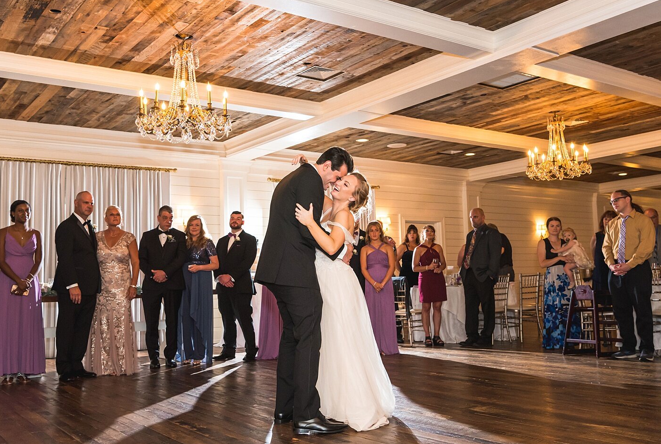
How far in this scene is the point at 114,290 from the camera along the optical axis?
6084mm

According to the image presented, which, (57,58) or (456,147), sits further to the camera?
(456,147)

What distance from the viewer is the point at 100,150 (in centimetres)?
946

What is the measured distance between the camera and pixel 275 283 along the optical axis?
132 inches

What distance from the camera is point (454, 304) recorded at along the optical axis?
865cm

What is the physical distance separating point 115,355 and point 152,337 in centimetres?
63

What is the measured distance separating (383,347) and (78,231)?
347 cm

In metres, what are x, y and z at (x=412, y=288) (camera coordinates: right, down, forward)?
(1.15, 0.93, 9.06)

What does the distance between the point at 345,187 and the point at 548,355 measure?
406cm

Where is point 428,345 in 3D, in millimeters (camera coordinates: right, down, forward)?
(1240, 1558, 8217)

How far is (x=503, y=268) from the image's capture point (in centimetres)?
883

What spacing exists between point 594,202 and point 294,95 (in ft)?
35.5

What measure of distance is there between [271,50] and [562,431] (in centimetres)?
432

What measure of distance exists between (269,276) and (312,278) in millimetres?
230

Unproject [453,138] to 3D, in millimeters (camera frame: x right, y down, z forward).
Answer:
(1830, -1251, 9691)

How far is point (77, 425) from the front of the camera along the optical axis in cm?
370

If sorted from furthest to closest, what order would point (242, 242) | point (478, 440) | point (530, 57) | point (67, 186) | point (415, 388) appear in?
point (67, 186) → point (242, 242) → point (530, 57) → point (415, 388) → point (478, 440)

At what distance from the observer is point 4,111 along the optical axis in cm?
813

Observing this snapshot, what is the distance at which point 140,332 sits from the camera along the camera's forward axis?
9.35 meters

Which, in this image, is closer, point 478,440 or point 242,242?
point 478,440

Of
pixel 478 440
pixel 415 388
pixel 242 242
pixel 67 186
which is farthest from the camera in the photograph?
pixel 67 186

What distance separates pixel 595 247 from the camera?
710 centimetres
